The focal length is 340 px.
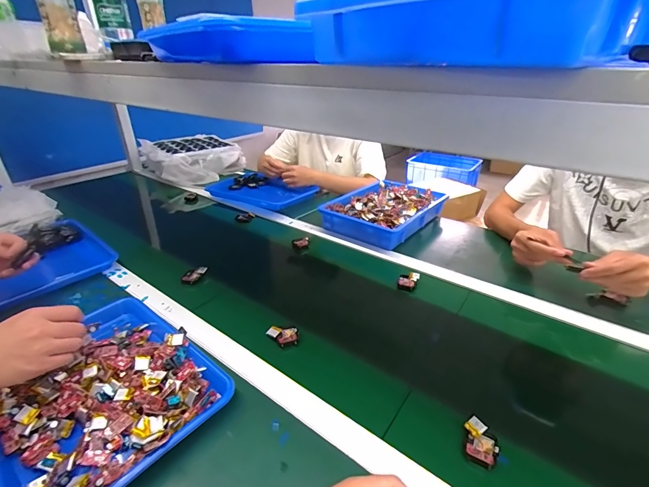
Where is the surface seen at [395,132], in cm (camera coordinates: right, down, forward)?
(5.5, -8.6, 26.5)

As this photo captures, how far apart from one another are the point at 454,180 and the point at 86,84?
2.523 meters

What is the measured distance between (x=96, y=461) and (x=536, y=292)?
0.834 m

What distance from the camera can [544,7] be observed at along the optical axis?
163 millimetres

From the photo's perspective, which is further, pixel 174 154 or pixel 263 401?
pixel 174 154

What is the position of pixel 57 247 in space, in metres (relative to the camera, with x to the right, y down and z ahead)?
(-0.659, 0.010, 0.840)

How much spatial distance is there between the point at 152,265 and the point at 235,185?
58.1 cm

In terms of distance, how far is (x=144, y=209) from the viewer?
4.683ft

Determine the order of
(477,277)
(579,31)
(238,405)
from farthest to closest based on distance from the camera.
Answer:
1. (477,277)
2. (238,405)
3. (579,31)

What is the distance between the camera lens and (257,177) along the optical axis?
1235mm

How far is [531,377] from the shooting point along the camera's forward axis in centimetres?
90.4

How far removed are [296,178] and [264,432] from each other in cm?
82.9

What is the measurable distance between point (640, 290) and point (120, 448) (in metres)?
0.823

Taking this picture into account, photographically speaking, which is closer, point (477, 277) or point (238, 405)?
point (238, 405)

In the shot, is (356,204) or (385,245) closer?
(385,245)

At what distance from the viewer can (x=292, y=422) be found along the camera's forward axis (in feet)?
1.481

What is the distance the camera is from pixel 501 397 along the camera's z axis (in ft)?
2.995

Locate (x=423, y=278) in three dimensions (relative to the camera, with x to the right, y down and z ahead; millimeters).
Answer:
(209, 74, 719)

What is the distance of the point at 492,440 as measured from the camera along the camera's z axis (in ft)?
1.371

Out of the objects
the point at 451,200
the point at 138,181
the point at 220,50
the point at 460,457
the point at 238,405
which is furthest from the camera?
the point at 451,200

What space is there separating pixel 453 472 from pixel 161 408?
0.364 meters

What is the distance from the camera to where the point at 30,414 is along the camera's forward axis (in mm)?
427

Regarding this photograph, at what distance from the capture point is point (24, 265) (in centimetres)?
59.9
